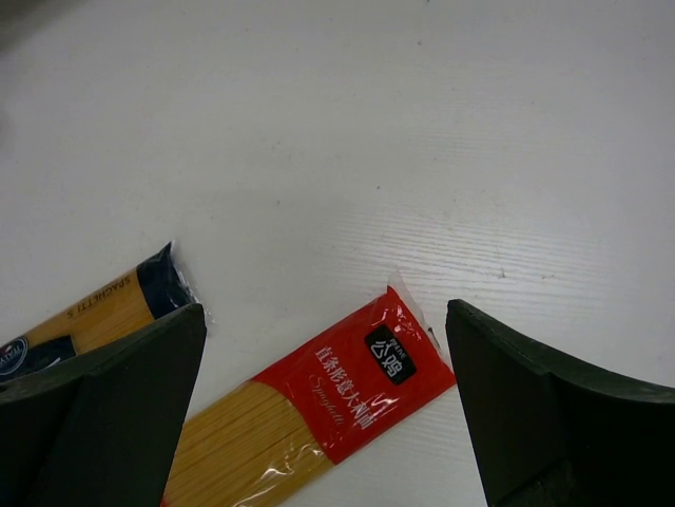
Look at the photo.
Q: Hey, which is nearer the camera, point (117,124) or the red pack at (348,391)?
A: the red pack at (348,391)
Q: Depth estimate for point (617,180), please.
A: approx. 33.5 centimeters
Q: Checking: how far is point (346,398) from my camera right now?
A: approx. 28.1 centimeters
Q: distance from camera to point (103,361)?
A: approx. 9.4 centimeters
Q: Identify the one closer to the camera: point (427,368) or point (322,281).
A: point (427,368)
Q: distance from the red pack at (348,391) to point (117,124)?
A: approx. 34.1 centimeters
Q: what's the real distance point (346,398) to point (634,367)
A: approx. 20.7 centimeters
